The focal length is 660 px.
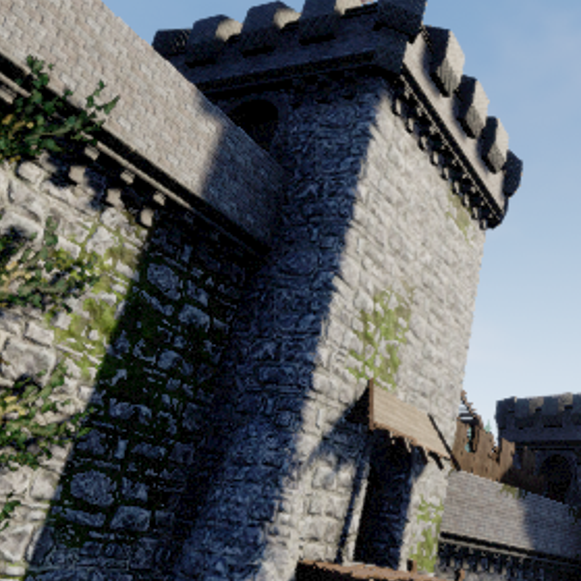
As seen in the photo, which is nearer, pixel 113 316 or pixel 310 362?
pixel 113 316

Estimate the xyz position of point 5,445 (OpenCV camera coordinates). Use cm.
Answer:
(-522, 291, 1418)

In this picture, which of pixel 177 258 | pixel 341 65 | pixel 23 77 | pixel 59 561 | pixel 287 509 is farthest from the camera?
pixel 341 65

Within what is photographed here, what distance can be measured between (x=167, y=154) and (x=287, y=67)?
7.15m

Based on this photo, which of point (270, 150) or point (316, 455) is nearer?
point (316, 455)

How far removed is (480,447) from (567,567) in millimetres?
9644

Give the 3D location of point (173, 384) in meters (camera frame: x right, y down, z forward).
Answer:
(-2.75, 2.35, 17.82)

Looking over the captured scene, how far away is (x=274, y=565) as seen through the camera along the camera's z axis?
15976 mm

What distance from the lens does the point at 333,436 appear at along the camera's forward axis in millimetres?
18075

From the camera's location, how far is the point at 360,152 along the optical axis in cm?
1949

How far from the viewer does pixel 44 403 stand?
48.4 feet

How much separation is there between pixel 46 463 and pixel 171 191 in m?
6.67

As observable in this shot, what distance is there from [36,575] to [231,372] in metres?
6.28

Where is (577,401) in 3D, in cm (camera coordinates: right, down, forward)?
(1703, 658, 3691)

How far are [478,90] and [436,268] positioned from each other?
694 cm

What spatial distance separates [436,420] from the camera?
23129mm

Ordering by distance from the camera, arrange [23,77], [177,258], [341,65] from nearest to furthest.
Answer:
[23,77] < [177,258] < [341,65]

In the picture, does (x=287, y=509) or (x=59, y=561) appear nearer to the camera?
(x=59, y=561)

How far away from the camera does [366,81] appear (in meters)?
20.4

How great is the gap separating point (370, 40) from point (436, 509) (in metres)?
16.0

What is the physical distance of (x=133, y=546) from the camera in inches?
667

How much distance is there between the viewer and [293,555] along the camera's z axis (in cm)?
1644

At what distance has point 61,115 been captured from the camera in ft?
49.0
